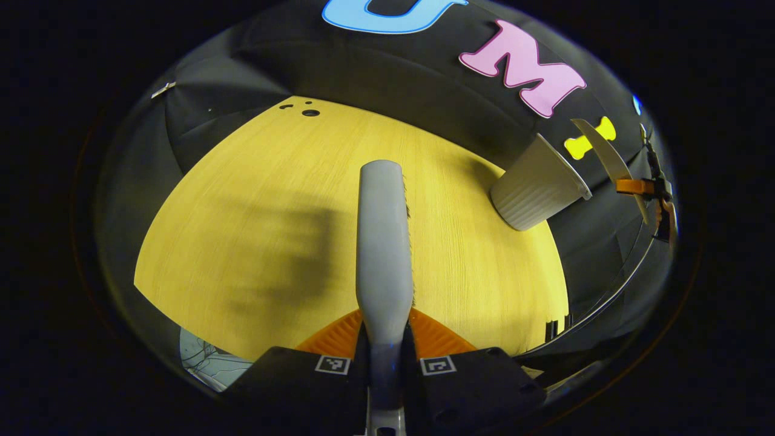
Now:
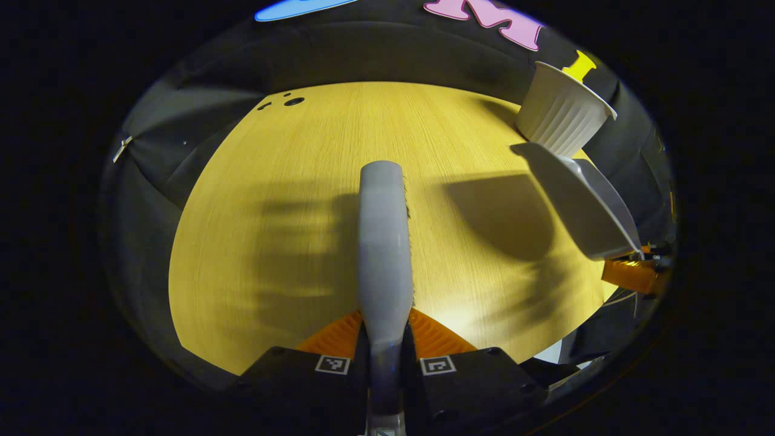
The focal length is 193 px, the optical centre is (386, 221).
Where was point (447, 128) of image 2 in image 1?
[420, 177]
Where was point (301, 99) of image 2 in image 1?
[317, 112]
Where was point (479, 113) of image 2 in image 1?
[460, 170]
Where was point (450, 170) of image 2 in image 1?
hidden
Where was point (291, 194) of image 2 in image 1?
[278, 195]
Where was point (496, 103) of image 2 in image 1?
[483, 164]
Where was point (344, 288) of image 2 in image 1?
[290, 273]
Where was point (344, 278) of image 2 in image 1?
[293, 267]
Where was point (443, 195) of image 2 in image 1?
hidden
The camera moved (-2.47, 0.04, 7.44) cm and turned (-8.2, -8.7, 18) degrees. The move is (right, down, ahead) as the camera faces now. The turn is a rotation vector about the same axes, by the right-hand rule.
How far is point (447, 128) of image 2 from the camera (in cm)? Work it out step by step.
Same point in image 1: (420, 177)
Lens distortion: too large to triangulate
Depth by eye ≈ 31.4 cm
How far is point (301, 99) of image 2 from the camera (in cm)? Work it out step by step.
Same point in image 1: (317, 112)
Lens distortion: too large to triangulate
Depth by eye ≈ 37.9 cm
